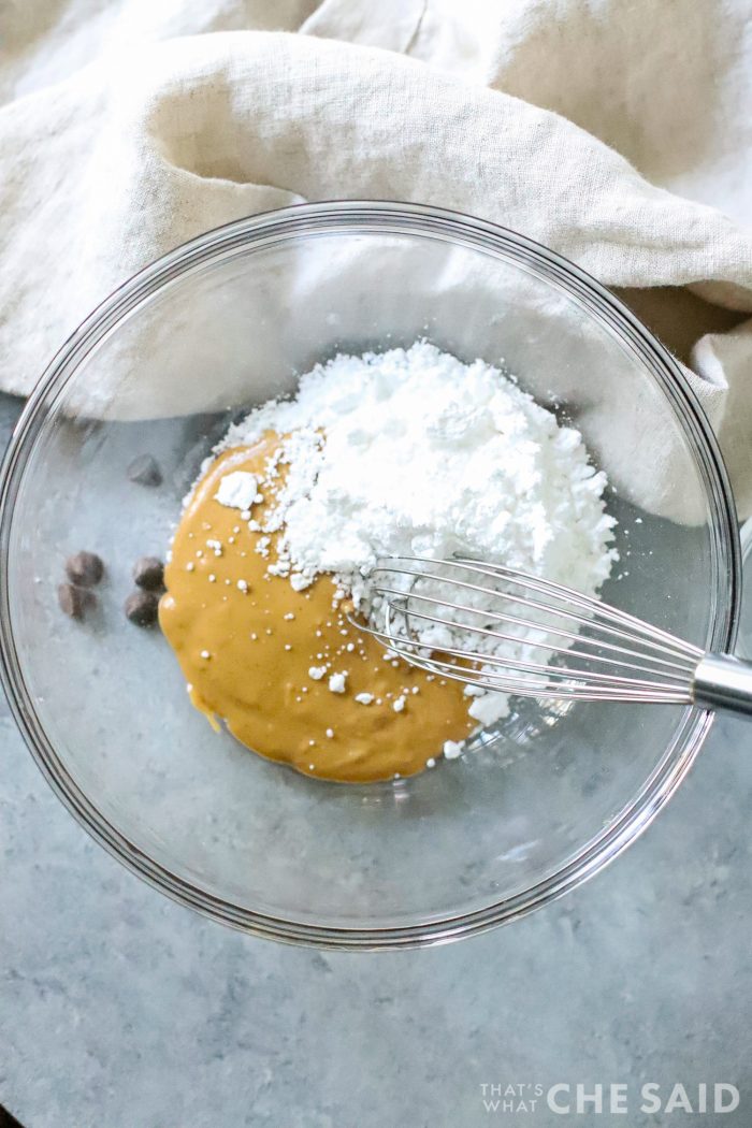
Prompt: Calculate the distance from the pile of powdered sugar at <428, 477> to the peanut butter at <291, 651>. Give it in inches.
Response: 2.7 inches.

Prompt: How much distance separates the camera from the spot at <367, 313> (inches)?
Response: 17.7 inches.

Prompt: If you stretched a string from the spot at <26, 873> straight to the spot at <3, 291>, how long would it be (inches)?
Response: 7.3 inches.

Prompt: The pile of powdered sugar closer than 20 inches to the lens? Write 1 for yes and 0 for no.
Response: 1

